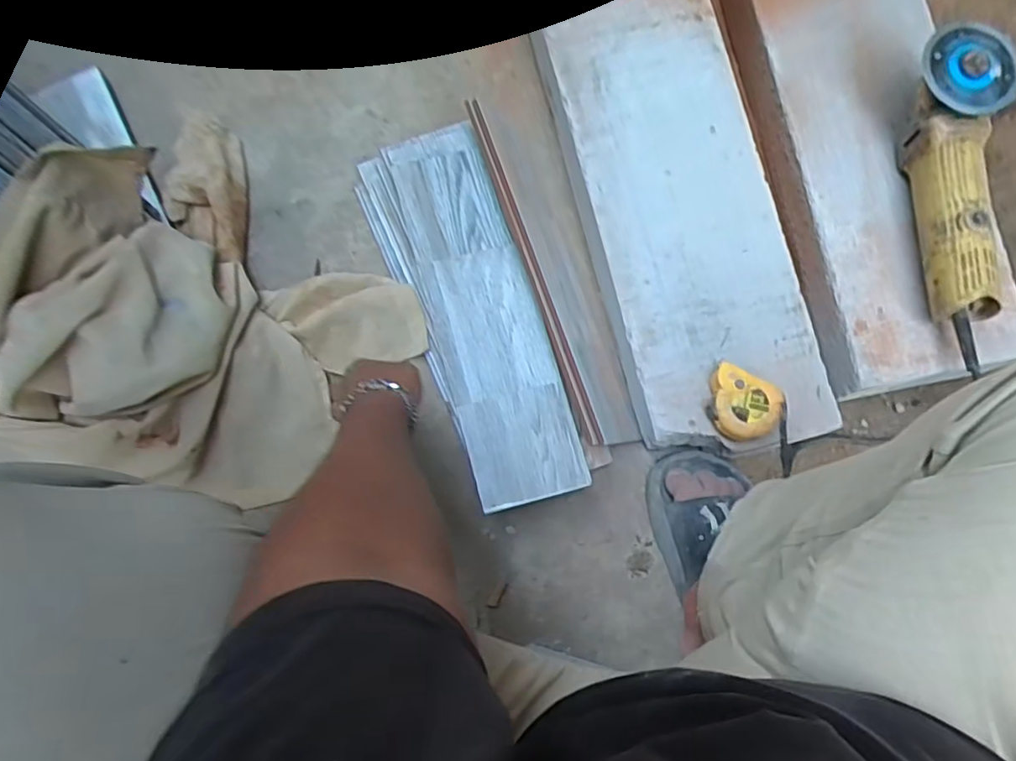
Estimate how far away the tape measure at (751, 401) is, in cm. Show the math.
Edges: (734, 364), (734, 442)
Real size: about 8.0 cm
Size in the image = 442 - 364 = 78 px
Focal length: about 610 px
Distance from the camera = focal length * real size / size in the image = 610 * 8.0 / 78 = 62.6 cm
